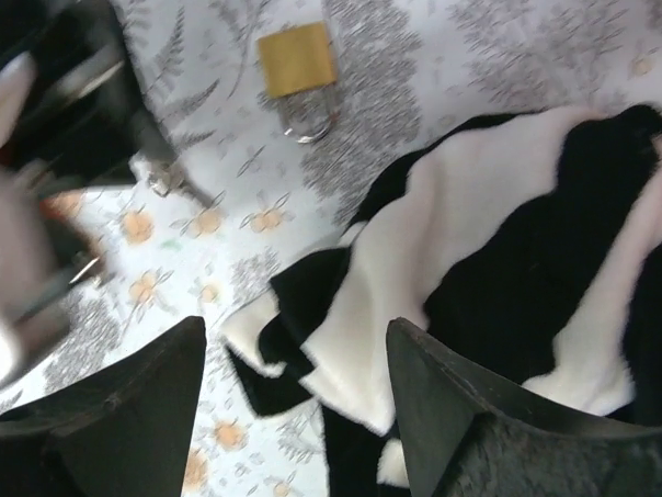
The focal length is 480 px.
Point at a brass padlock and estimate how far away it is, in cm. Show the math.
Position in the image: (298, 65)
Edges: (290, 29), (313, 142)
Span in the image = sqrt((313 - 290)^2 + (142 - 29)^2) = 115 px
True span: about 5.8 cm
Distance from the camera = focal length * true span / span in the image = 480 * 5.8 / 115 = 24.2 cm
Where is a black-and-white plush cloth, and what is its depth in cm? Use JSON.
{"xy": [540, 238], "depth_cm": 17.1}
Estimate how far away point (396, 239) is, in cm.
20.2
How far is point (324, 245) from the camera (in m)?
0.271
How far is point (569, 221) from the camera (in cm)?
16.7
